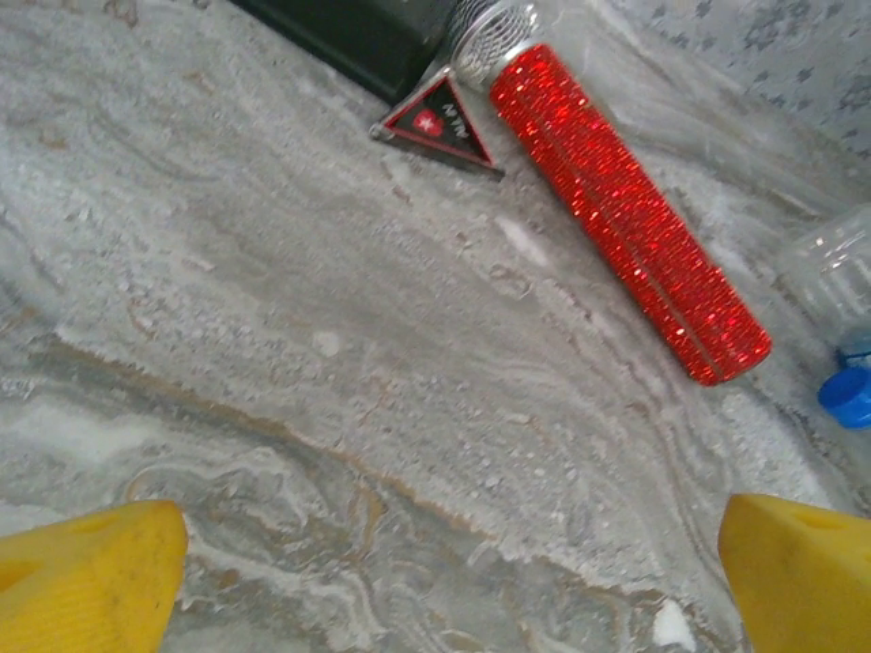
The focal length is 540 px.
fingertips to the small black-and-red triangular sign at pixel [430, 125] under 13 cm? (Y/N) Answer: N.
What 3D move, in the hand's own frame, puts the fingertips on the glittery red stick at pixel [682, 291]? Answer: Right by 10.9 cm, down by 2.1 cm, forward by 16.4 cm.
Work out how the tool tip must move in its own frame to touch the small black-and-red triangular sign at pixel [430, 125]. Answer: Left by 0.9 cm, up by 4.8 cm, forward by 20.6 cm.
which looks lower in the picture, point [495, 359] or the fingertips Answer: The fingertips.
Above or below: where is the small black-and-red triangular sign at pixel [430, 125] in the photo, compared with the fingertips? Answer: Above.
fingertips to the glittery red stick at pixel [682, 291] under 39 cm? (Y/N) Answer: Y.
